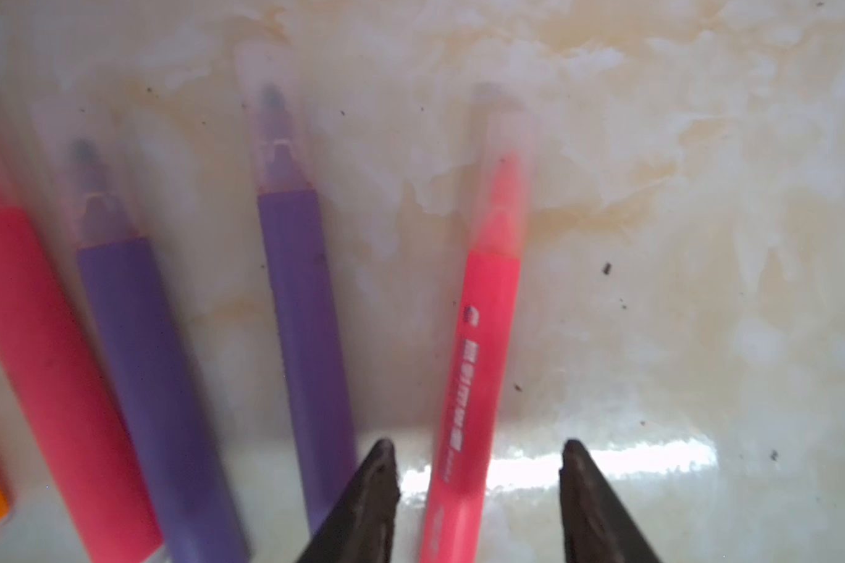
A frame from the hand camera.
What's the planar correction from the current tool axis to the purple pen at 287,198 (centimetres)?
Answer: 4.7 centimeters to the left, 4.6 centimeters up
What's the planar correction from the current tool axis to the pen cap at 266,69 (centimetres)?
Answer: 5.6 centimeters to the left, 7.3 centimeters up
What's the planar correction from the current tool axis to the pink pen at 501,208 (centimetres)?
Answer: 0.9 centimeters to the right, 3.8 centimeters up
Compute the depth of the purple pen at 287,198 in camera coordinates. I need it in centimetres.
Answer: 10.7 centimeters
